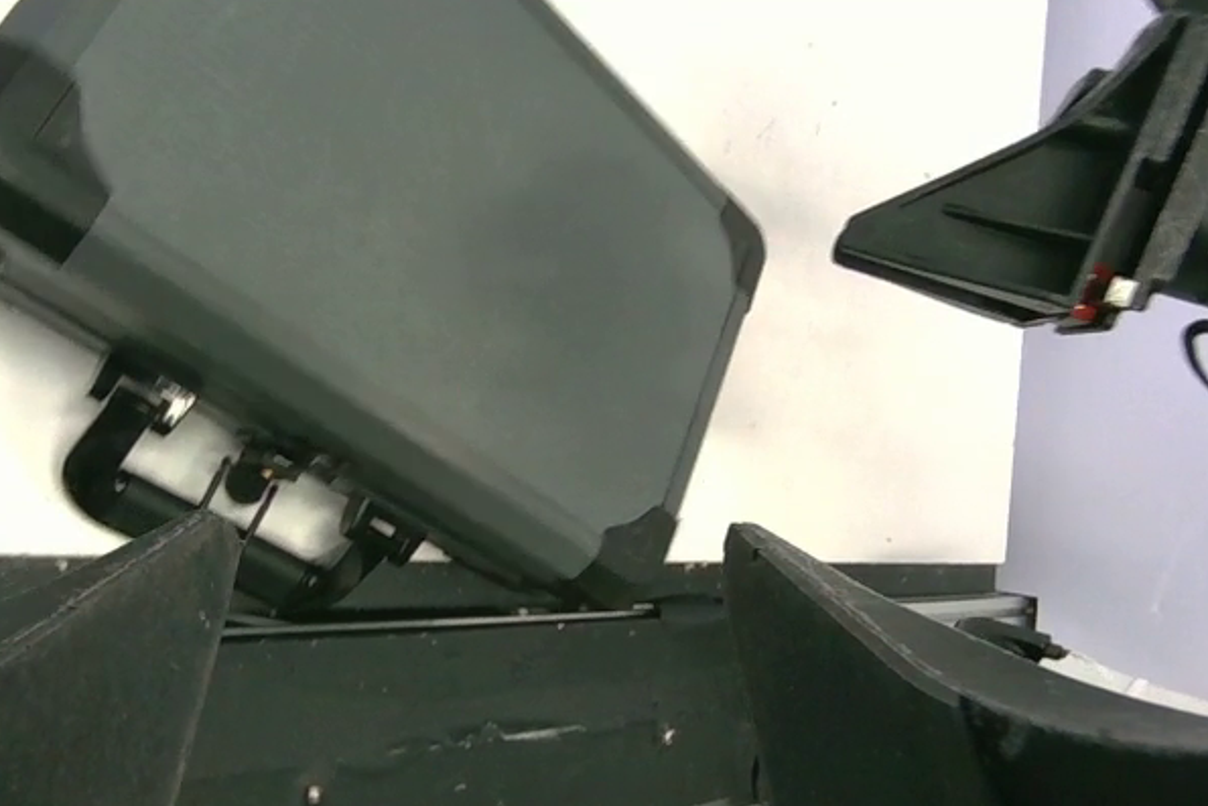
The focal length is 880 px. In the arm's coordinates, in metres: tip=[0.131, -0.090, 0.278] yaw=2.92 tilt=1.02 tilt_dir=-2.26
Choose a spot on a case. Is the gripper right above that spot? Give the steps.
Case: at (285, 155)
Spot straight below the gripper: (128, 463)
Gap right in the picture ≈ 0.029 m
Gap up in the picture ≈ 0.107 m
Picture right, in the arm's axes = (cos(yaw), sin(yaw)) = (cos(2.92), sin(2.92)) = (-0.976, 0.220)
Picture up, in the arm's axes = (-sin(yaw), cos(yaw)) = (-0.220, -0.976)
Move = gap right × picture right + gap up × picture up = 0.029 × (-0.976, 0.220) + 0.107 × (-0.220, -0.976) = (-0.052, -0.098) m
Target = tip + move = (0.131, -0.090) + (-0.052, -0.098) = (0.079, -0.188) m
Distance to move = √((-0.052)² + (-0.098)²) = 0.111 m
Lined up (within 0.02 m)? 0.111 ≥ 0.02, so no
